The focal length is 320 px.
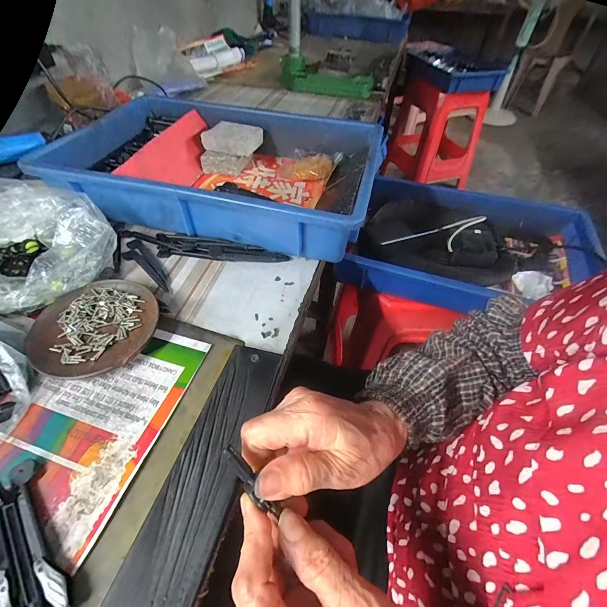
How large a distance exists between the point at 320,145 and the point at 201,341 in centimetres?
43.1

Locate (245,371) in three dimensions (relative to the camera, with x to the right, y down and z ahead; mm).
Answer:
(-53, 62, 291)

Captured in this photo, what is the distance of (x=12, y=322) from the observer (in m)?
0.329

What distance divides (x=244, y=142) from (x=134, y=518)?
0.526m

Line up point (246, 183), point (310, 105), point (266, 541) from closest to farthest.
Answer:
1. point (266, 541)
2. point (246, 183)
3. point (310, 105)

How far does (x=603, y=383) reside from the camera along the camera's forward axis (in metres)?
0.187

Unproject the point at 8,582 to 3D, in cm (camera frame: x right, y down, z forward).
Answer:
(-17.7, 16.8, 19.2)

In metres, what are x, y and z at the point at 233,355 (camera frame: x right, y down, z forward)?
(-0.065, 0.049, 0.299)

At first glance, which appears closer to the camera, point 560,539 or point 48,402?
point 560,539

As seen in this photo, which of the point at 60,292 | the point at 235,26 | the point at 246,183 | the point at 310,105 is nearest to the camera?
the point at 60,292

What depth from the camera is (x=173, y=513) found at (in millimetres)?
218

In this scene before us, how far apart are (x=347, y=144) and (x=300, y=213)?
297mm

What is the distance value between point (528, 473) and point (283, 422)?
6.00 inches

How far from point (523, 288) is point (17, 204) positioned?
2.400 ft

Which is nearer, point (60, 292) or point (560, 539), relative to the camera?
point (560, 539)

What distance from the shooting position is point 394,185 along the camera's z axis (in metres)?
0.679

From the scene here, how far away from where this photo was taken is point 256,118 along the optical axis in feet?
1.895

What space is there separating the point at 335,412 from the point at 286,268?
0.234 metres

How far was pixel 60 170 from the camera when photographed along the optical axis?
401 millimetres

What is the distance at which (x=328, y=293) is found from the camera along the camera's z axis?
917mm

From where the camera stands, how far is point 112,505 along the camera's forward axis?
0.226 meters

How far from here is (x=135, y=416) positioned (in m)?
0.270

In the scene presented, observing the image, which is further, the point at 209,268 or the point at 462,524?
the point at 209,268
